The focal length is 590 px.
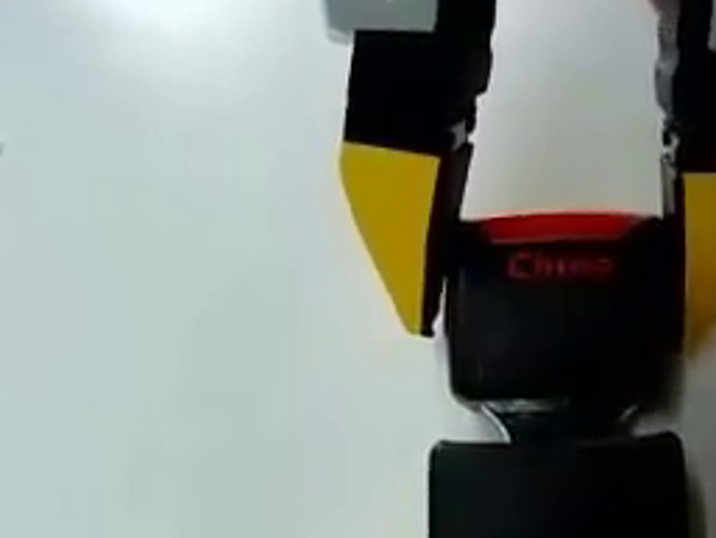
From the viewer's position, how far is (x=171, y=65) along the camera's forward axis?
264mm

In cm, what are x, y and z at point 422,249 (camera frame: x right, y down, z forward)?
(1.3, -0.4, 12.3)

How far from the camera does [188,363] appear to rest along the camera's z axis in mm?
175

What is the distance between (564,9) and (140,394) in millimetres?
194

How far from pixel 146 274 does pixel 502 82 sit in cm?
13.6

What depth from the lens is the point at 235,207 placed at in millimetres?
198

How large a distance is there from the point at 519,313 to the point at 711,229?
4.3cm

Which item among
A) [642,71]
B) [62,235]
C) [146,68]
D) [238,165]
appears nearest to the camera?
[642,71]

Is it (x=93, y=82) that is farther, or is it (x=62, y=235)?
(x=93, y=82)

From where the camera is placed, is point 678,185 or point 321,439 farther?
point 321,439

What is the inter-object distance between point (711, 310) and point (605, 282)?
2.5cm

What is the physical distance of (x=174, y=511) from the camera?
155mm

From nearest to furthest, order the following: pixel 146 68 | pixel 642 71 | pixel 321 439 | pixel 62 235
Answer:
1. pixel 321 439
2. pixel 642 71
3. pixel 62 235
4. pixel 146 68

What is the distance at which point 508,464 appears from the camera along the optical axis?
97 mm

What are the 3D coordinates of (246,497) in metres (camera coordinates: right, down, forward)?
(-0.033, 0.058, 0.148)

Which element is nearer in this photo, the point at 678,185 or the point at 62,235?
the point at 678,185

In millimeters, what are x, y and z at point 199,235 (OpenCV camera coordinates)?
(-55, -13, 198)

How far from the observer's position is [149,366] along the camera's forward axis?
0.594ft

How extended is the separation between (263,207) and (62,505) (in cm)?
12.0

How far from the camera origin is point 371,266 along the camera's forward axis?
0.166m

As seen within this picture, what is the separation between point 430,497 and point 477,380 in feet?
0.098

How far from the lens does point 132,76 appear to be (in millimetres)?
276

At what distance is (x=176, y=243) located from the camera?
0.201 m
